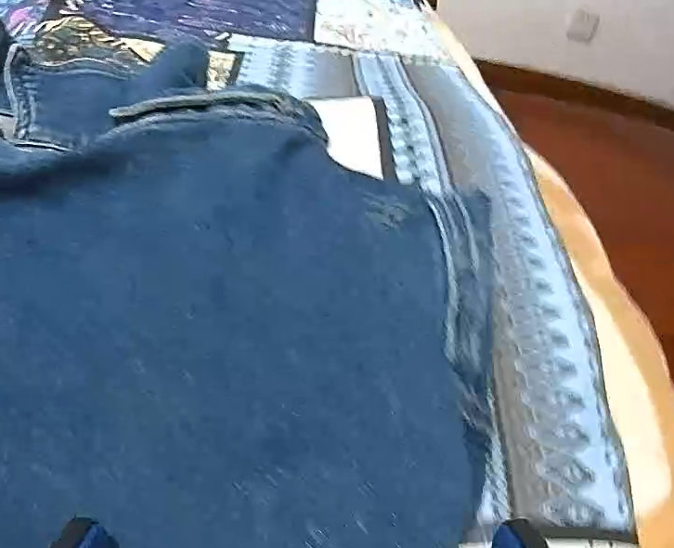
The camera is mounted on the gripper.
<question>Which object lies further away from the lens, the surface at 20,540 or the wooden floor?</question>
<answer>wooden floor</answer>
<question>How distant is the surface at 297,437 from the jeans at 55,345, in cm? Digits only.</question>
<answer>8</answer>
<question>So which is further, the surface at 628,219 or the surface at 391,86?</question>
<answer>surface at 628,219</answer>
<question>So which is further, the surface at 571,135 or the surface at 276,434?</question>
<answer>surface at 571,135</answer>
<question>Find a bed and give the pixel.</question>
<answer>547,345</answer>
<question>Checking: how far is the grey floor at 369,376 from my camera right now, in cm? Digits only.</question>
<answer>no grey floor in this image</answer>
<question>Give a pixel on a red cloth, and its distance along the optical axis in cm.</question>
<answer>not in view</answer>
